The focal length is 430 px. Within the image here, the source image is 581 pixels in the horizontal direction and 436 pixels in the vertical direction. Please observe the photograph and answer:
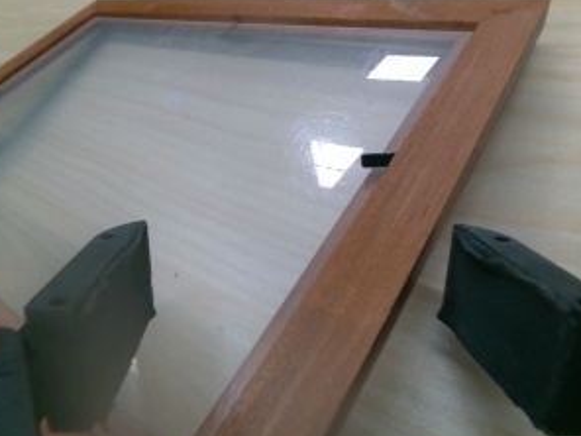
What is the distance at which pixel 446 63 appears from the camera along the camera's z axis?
162 millimetres

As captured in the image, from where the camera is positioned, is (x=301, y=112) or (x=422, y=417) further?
(x=301, y=112)

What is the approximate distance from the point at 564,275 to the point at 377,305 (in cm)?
3.2

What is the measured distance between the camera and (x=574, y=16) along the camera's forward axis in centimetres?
15.7

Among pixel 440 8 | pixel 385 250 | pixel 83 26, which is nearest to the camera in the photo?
pixel 385 250

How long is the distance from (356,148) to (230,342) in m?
0.081

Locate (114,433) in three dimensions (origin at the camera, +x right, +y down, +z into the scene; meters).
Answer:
(-0.054, 0.066, 0.125)

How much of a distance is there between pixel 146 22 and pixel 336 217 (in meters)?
0.199

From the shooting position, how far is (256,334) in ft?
0.429

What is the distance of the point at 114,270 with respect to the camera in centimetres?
7.7

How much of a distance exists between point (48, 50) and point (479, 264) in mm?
315

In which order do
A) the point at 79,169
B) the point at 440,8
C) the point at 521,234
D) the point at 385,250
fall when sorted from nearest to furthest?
the point at 385,250
the point at 521,234
the point at 440,8
the point at 79,169

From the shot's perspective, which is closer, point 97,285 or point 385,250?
point 97,285

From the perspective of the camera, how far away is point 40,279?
0.559 ft

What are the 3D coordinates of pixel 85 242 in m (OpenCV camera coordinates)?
(-0.088, 0.011, 0.176)

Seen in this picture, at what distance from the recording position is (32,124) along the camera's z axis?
0.796 ft

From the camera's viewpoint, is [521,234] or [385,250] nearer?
[385,250]

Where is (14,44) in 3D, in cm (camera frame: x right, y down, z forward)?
(-21.6, -13.6, 31.8)

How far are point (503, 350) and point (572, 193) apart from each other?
0.067 meters

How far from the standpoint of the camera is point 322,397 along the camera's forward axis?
0.258ft

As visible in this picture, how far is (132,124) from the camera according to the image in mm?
210

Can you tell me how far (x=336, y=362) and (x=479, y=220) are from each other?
0.071m

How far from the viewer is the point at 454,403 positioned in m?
0.106
